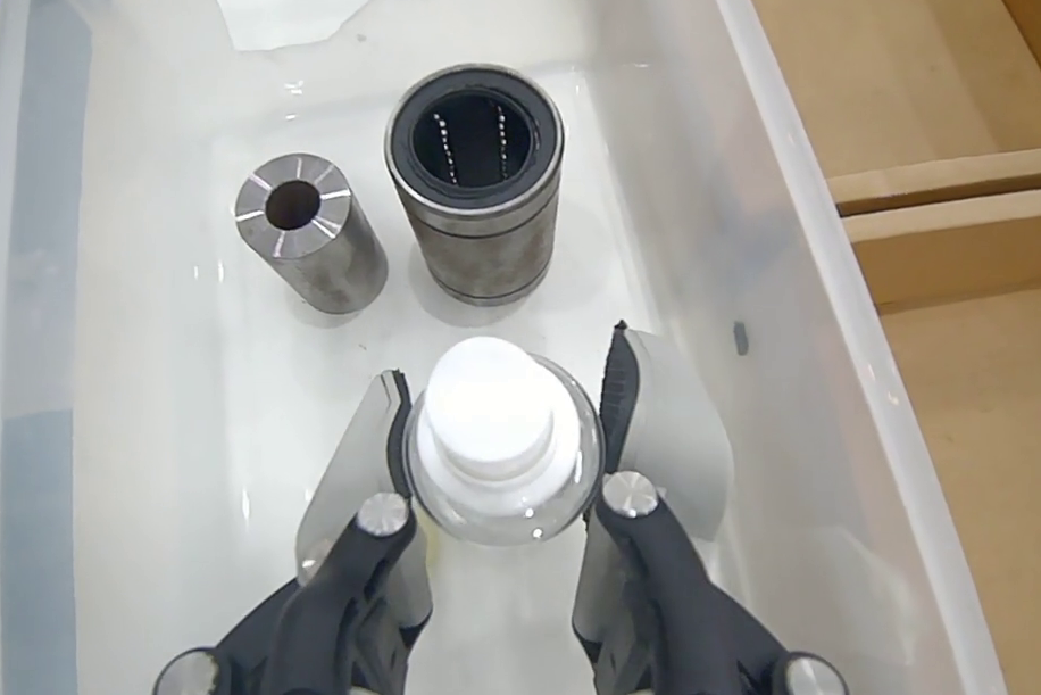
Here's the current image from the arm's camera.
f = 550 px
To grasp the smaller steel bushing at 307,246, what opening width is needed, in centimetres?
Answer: I'd estimate 3.5 centimetres.
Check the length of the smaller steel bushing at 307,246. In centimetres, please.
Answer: It comes to about 5.9 centimetres.
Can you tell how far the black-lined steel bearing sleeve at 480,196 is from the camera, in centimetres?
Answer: Approximately 14.9 centimetres.
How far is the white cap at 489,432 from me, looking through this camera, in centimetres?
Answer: I'd say 9.0 centimetres.
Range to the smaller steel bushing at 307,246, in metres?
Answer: 0.169 metres, roughly.
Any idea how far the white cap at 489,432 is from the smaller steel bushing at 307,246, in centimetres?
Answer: I'd say 11.2 centimetres.
